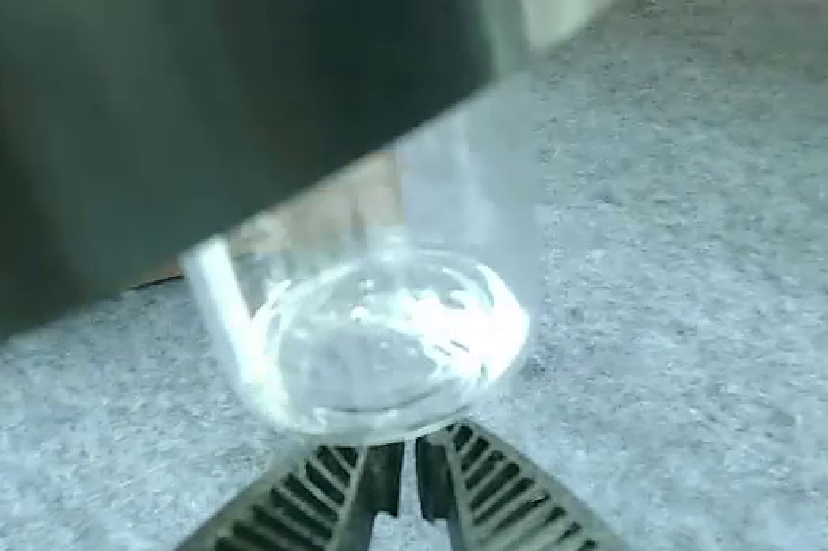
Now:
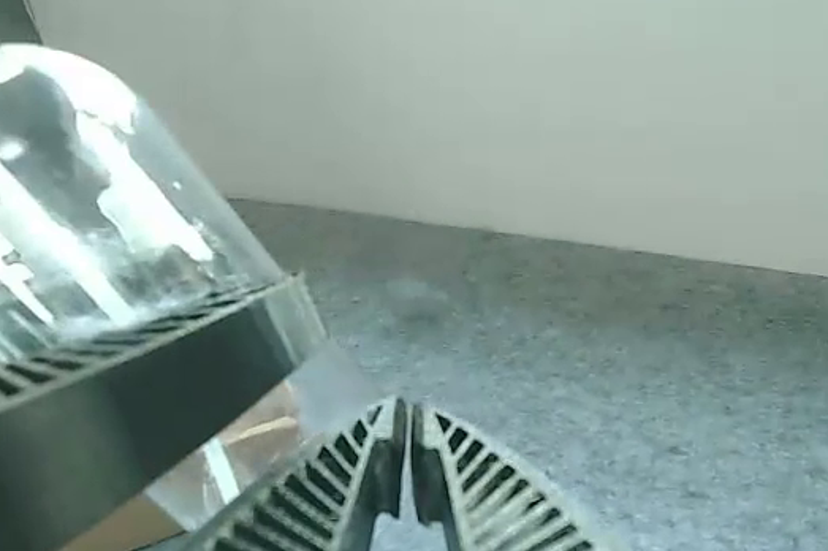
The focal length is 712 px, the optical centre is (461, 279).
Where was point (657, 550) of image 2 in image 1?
[807, 316]
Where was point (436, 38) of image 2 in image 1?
out of view
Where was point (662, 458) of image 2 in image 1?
[821, 218]
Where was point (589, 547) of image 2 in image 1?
on the gripper
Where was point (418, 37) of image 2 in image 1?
out of view
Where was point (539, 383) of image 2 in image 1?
[672, 127]
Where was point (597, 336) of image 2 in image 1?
[748, 77]
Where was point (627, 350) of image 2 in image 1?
[785, 95]
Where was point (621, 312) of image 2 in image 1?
[780, 51]
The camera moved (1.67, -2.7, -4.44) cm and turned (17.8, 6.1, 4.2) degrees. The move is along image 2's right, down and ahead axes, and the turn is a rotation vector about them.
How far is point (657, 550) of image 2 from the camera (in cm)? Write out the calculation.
Match in image 1: (807, 316)
Lens distortion: small
Without the rotation = (807, 316) rotated by (-17.8, -6.1, -4.2) degrees = (745, 518)
Parallax in x = 745 − 657 = 88 px
Pixels from centre = 745 − 461 = 284 px
Depth = (focal length × move right − pixels from centre × move ahead) ÷ parallax = (712 × 1.67 − 284 × (-4.44)) ÷ 88 = (1189.04 − (-1260.96)) ÷ 88 = 2450 ÷ 88 = 27.8 cm
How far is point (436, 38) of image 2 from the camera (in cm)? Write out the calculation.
Match in image 1: out of view, so can't triangulate
Depth by eye ≈ 49.3 cm
